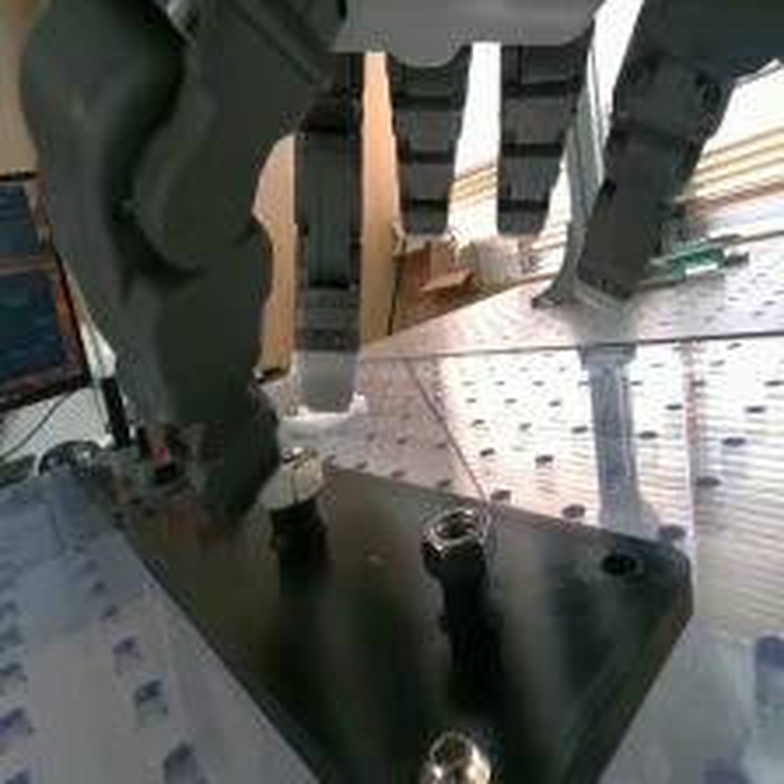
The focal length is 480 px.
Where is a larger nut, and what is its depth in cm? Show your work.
Pixel: (460, 544)
Opposite edges: (421, 546), (491, 546)
Size in pixels = 491 - 421 = 70 px
True size ≈ 1.3 cm
Depth = focal length * true size / size in pixels = 480 * 1.3 / 70 = 8.9 cm
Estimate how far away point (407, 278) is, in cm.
336.9
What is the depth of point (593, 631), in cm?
8.1
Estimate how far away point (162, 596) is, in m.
0.14
